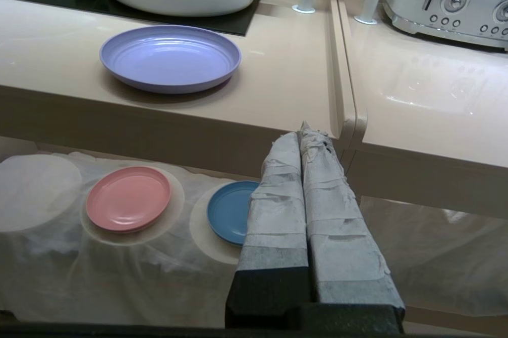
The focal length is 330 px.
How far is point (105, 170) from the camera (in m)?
0.859
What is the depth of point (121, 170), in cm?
83.6
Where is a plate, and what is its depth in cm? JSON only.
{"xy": [170, 57], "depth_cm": 50.9}
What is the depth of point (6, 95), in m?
0.416
